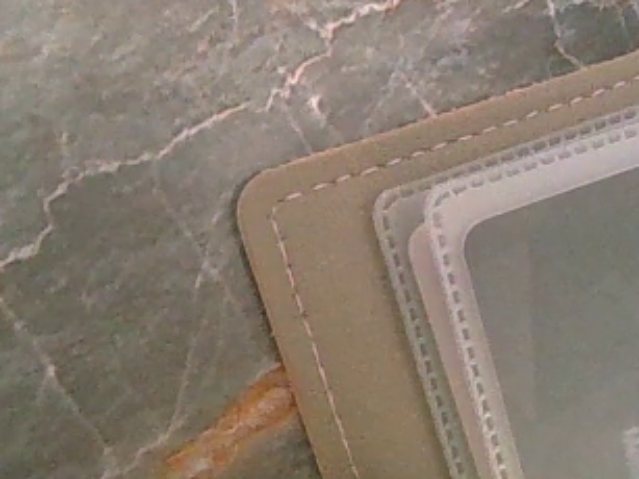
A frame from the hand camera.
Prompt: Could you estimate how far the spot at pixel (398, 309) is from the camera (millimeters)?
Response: ~95 millimeters

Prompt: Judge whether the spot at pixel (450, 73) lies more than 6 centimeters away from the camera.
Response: yes

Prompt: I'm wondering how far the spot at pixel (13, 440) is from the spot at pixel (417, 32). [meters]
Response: ~0.06 meters

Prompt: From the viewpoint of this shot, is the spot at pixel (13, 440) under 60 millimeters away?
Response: no

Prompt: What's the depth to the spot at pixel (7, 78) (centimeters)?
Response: ~8 centimeters

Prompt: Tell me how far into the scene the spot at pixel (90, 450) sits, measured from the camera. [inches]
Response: ~3 inches

